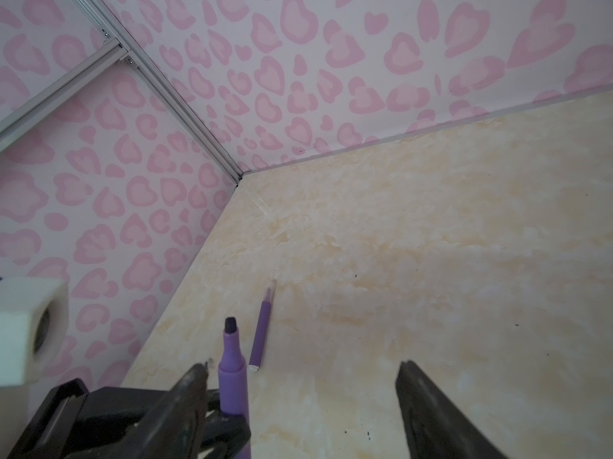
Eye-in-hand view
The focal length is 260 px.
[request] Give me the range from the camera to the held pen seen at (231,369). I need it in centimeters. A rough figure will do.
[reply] 13 cm
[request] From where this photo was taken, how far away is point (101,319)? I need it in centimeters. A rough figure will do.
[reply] 56 cm
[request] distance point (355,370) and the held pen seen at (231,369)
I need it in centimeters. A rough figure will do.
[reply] 22 cm
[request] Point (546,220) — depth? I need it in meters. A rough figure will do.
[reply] 0.30 m
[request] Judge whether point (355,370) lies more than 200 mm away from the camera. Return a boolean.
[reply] True
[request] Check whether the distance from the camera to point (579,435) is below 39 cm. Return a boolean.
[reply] True
